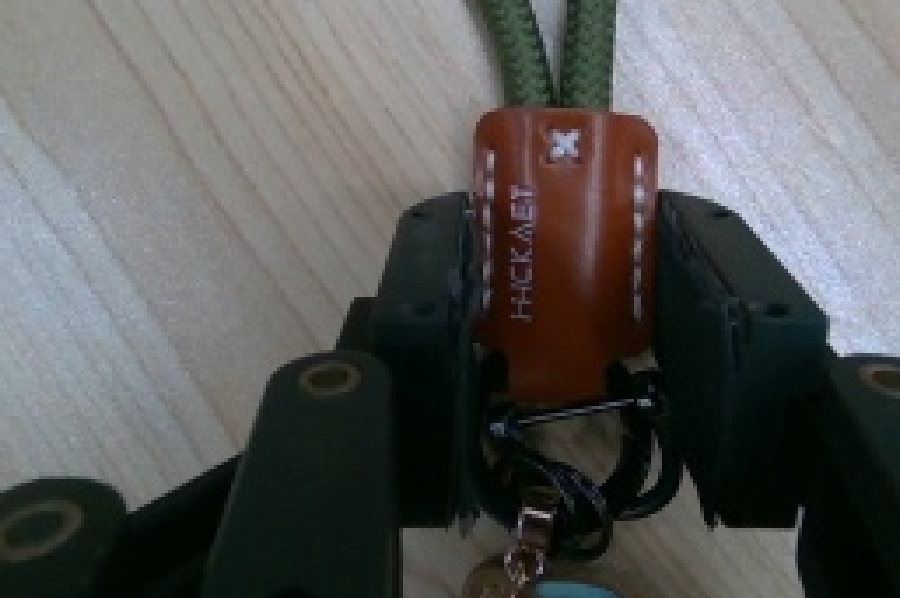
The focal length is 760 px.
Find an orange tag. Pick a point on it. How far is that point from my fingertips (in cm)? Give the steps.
Where the fingertips would meet: at (559, 257), depth ≈ 11.2 cm
Orange tag: at (565, 159), depth ≈ 8.4 cm
Ahead = object depth − fingertip depth = 8.4 − 11.2 = -2.8 cm
Right of the fingertips ≈ -0.2 cm
Down from the fingertips ≈ -1.2 cm
Distance = √(ahead² + right² + down²) = √((-2.8)² + (-0.2)² + (-1.2)²) = 3.1 cm
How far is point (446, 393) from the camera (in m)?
0.07
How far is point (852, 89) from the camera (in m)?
0.11
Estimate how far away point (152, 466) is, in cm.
11.2
